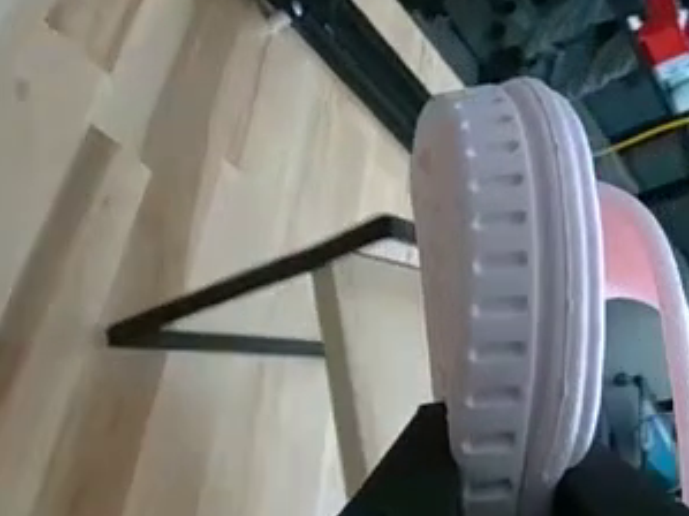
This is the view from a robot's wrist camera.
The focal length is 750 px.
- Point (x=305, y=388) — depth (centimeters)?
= 50.5
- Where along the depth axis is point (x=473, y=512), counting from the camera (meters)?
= 0.085
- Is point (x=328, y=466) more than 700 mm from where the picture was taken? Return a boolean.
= False
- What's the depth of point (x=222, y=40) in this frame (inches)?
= 22.1
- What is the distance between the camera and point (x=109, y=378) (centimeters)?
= 39.4
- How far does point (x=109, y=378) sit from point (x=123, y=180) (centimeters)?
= 11.8
